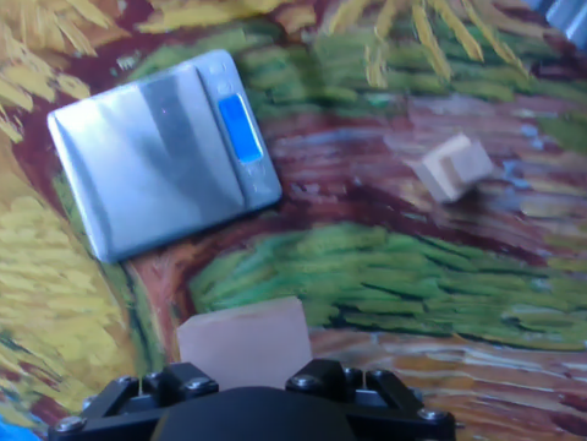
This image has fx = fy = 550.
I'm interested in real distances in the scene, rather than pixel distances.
How far from the spot at [486, 94] is the spot at [289, 49]? Round it.
=> About 0.13 m apart.
I want to know how far the spot at [542, 56] is from the camera. Round it.
=> Roughly 0.37 m from the viewpoint.
Q: distance between the spot at [335, 58] and the spot at [322, 114]? Round it.
=> approx 0.04 m
Compute the depth of the spot at [486, 94] in camera coordinates. Round it.
=> Depth: 0.37 m.
Can you measure the spot at [349, 267] to the spot at [29, 330]? Round it.
=> Roughly 0.21 m in a straight line.
